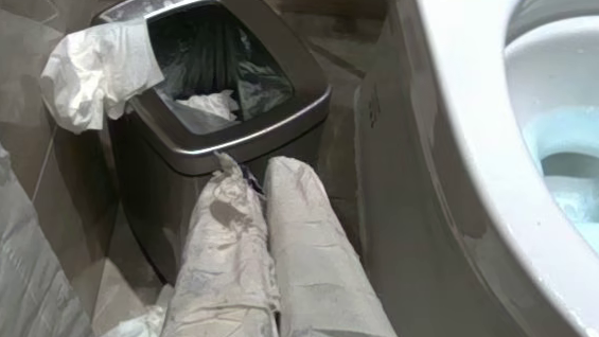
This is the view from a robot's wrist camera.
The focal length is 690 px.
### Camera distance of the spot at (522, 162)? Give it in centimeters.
46.5 cm

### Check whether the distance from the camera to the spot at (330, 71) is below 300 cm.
yes

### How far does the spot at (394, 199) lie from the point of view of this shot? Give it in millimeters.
856 mm

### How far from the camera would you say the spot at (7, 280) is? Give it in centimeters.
27.3 cm

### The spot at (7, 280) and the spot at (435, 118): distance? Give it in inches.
12.9 in

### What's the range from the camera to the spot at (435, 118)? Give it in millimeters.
508 mm

